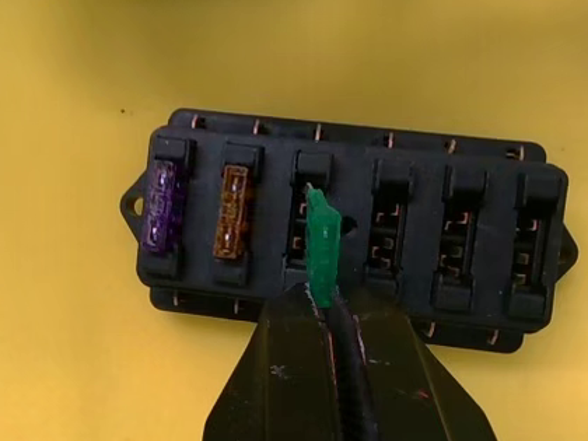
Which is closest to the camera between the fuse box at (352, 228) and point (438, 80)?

the fuse box at (352, 228)

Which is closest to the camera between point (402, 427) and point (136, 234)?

point (402, 427)

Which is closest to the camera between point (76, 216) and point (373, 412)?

point (373, 412)

